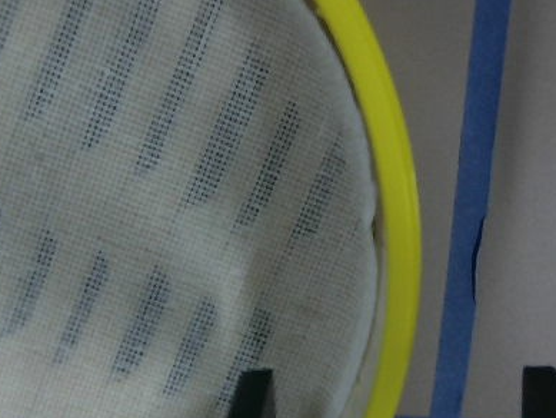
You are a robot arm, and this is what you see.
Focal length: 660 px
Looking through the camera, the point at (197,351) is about 18.6 cm away.
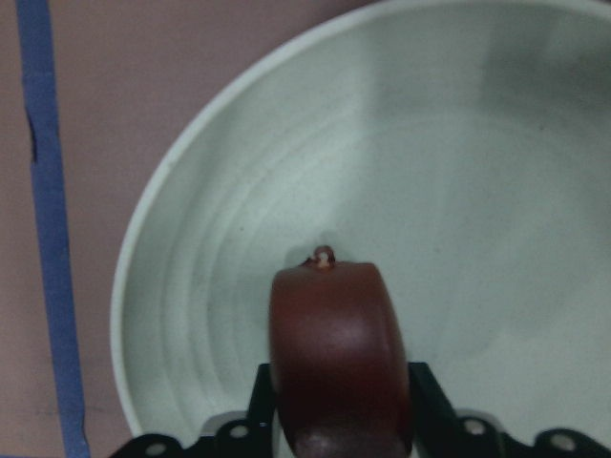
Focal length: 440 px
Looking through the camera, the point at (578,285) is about 14.6 cm away.
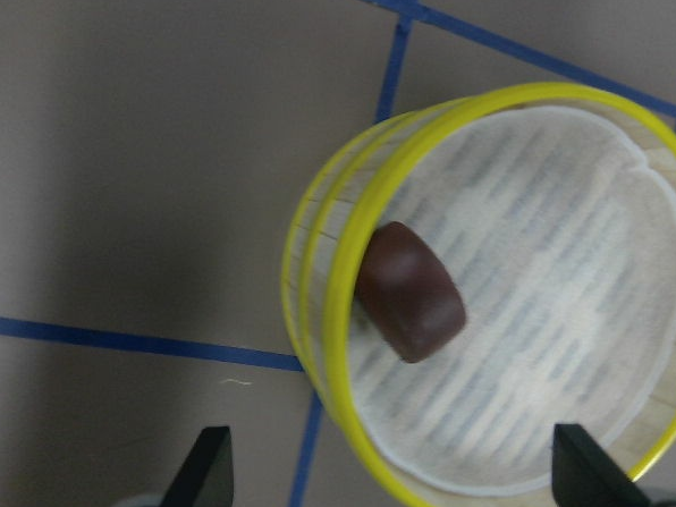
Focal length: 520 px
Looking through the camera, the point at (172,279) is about 35.0 cm away.
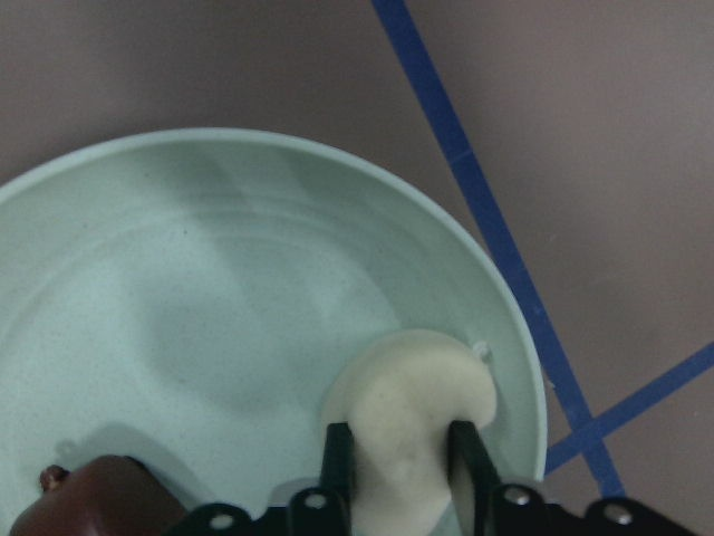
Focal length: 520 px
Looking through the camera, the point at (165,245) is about 15.7 cm away.
